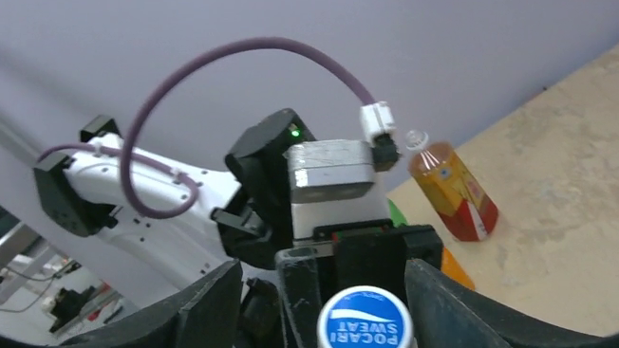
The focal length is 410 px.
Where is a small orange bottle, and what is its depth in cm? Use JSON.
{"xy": [463, 206], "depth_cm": 54.6}
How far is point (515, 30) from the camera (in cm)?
71.3
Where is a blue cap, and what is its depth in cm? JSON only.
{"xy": [363, 321], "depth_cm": 12.5}
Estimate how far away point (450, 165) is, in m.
0.525
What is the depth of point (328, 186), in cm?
20.9
